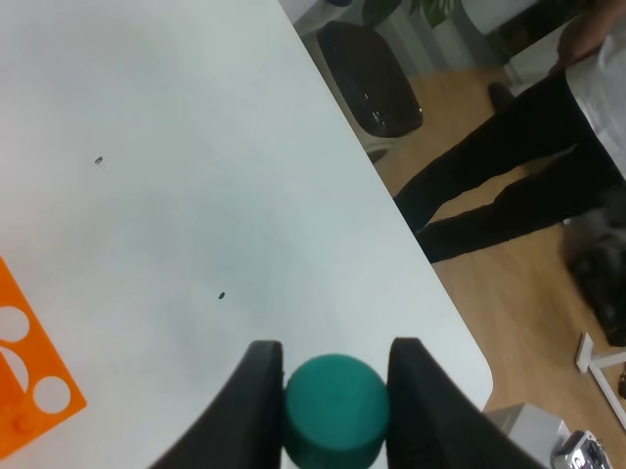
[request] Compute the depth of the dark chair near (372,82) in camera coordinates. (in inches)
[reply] 56.3 in
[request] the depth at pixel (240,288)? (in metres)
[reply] 0.447 m
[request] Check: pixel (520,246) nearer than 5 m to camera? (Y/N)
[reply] Y
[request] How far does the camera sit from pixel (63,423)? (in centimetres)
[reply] 31.3 cm
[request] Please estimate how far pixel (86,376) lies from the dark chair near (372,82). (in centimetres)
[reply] 121.6 cm
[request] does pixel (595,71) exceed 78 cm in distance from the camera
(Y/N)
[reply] Y
